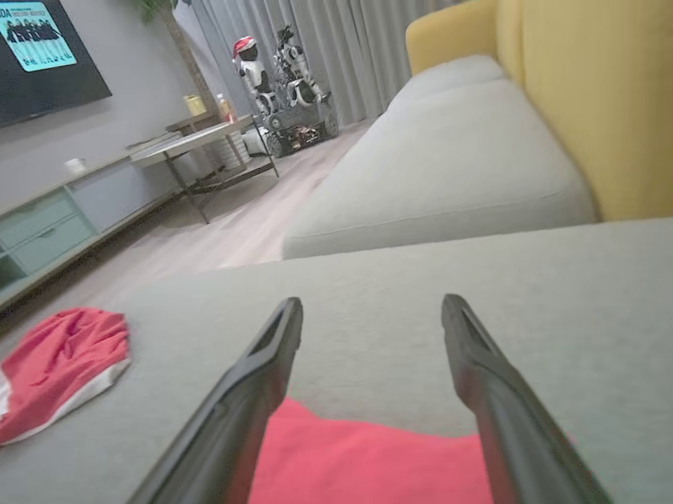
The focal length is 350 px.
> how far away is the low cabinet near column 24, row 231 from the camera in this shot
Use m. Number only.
1.86
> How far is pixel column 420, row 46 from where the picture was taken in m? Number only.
2.52
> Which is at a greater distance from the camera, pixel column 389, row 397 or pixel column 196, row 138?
pixel column 196, row 138
